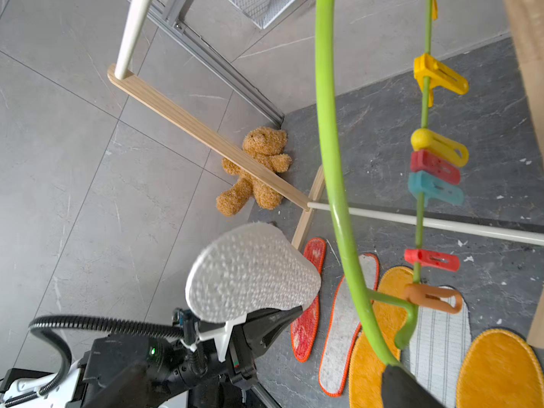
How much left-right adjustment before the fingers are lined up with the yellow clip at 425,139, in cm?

11.4 centimeters right.

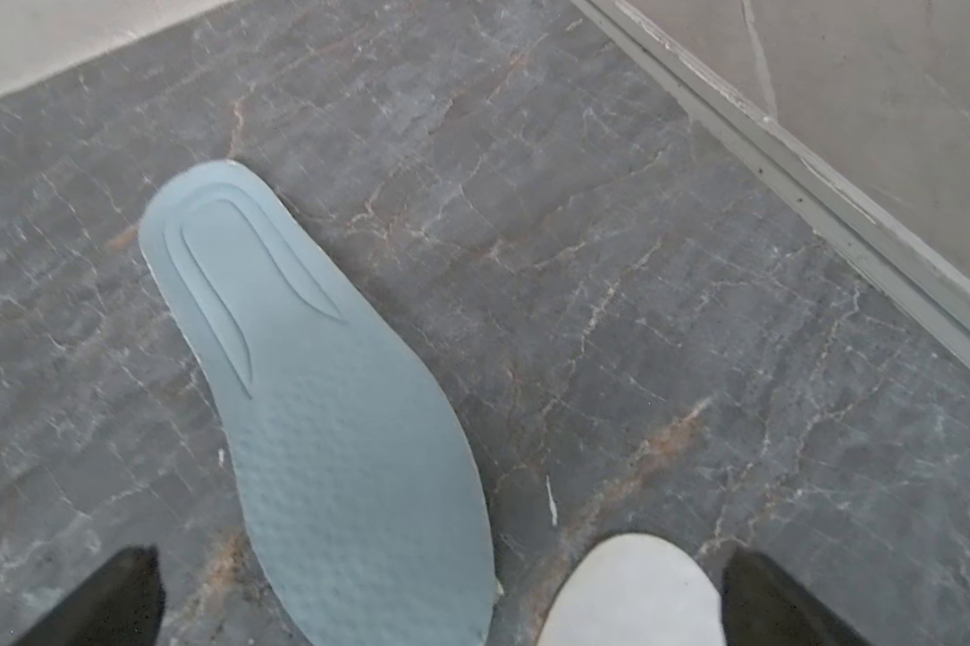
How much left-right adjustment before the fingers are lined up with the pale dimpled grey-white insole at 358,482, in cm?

3.5 centimeters left.

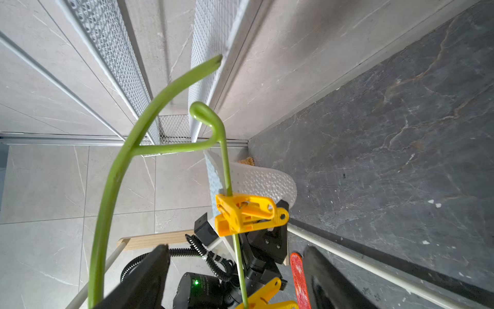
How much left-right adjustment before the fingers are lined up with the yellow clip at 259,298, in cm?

2.8 centimeters right.

